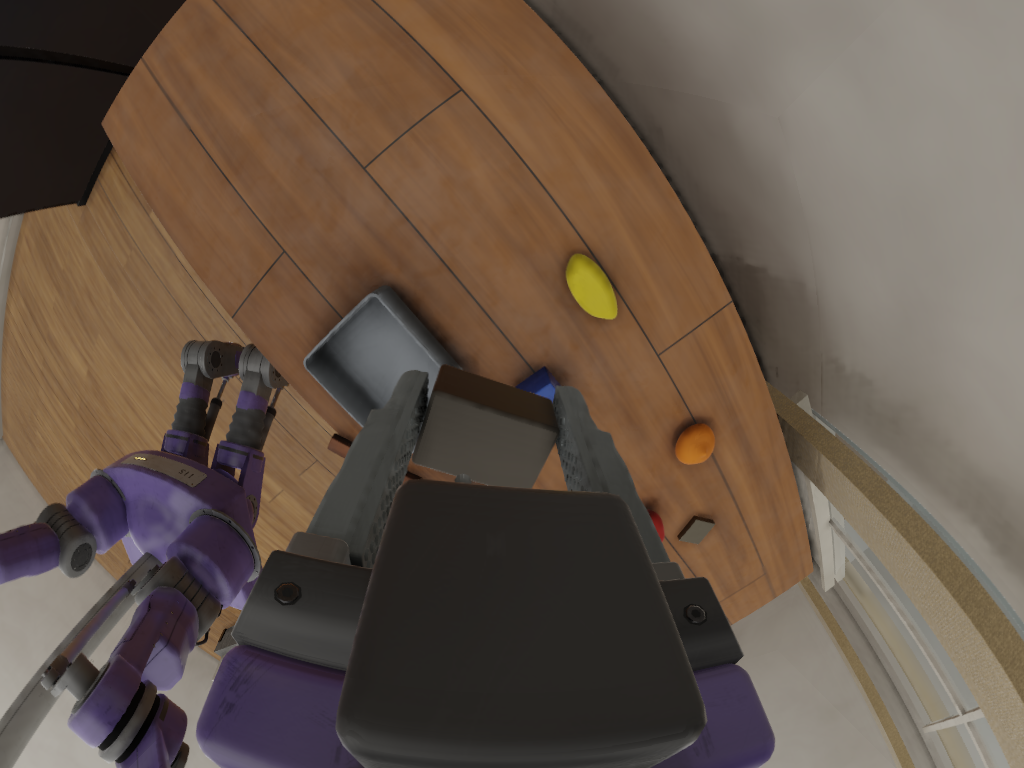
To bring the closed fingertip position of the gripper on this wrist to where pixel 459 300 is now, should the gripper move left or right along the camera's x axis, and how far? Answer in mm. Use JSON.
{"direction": "left", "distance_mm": 47}

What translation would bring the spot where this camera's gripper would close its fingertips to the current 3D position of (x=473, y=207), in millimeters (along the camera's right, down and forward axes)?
(-30, -185, 204)

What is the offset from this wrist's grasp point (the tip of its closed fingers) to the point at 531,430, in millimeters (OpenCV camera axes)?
(16, 12, -25)

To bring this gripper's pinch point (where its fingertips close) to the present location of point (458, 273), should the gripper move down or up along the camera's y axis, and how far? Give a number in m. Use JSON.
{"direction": "up", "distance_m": 0.121}

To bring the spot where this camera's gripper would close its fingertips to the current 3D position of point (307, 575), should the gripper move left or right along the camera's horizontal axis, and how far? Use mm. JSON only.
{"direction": "left", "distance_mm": 24}

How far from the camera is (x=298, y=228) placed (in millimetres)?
367

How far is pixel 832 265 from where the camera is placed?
538mm

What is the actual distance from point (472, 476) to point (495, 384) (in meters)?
0.038

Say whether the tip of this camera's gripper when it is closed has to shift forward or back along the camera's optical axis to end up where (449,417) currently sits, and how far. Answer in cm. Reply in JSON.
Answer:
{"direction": "back", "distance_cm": 2.8}

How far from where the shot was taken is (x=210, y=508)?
526 mm

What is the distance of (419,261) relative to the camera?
0.393 meters

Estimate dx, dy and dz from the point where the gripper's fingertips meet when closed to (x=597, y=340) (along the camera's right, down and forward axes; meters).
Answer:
(0.106, -0.054, 0.269)

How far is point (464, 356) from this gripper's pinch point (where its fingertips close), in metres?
0.277

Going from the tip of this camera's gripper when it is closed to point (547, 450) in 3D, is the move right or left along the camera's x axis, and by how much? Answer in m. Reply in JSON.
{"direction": "right", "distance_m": 0.023}

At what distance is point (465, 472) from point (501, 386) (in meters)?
0.038

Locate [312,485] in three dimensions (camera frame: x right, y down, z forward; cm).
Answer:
(-82.3, 41.9, 144.5)

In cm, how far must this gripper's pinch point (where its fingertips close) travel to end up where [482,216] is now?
27.3

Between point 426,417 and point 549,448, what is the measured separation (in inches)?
1.87

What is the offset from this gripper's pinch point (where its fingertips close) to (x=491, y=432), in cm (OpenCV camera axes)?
(0.2, 1.3, -2.5)

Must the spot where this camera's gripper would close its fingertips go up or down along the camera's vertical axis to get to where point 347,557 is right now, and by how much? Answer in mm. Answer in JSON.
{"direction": "down", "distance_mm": 30}
